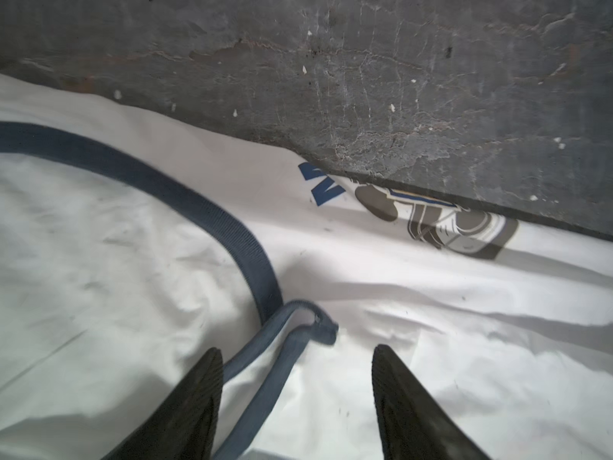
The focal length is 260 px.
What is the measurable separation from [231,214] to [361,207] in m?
0.095

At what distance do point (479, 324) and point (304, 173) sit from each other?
0.176 metres

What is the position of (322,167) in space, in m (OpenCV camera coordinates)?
(0.011, -0.043, 0.189)

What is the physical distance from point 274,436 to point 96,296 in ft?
0.495

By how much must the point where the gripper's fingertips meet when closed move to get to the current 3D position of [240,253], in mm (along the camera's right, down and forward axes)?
(-43, -32, 84)

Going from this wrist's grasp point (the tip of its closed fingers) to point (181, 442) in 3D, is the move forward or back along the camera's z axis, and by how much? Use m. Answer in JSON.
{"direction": "back", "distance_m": 0.029}

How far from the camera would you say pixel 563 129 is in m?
0.237

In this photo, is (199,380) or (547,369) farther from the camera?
(547,369)

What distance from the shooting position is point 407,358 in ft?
0.642

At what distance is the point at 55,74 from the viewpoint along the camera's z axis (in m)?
0.149

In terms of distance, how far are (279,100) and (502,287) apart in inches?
8.89

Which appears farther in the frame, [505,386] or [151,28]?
[505,386]

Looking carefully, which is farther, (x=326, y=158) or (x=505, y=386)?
(x=505, y=386)

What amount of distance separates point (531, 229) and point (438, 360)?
13.6cm

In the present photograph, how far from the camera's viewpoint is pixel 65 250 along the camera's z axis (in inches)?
6.11

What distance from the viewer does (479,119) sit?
217 mm

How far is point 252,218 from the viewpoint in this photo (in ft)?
0.583

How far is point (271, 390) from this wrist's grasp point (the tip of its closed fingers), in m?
0.096

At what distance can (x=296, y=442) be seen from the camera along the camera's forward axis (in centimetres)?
19.1

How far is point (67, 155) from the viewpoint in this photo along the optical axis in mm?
151

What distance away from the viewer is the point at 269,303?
18.5cm

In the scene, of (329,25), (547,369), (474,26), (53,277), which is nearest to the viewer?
(53,277)

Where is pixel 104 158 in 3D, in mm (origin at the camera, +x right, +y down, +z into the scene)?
(-128, -42, 156)

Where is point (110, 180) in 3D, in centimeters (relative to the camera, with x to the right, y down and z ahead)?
(-12.5, -3.0, 15.9)

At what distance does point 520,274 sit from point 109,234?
12.31 inches

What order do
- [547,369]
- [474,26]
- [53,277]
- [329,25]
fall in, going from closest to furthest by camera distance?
[53,277], [329,25], [474,26], [547,369]

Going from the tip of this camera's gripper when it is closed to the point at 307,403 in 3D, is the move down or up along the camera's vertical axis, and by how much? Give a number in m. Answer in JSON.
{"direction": "down", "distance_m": 0.069}
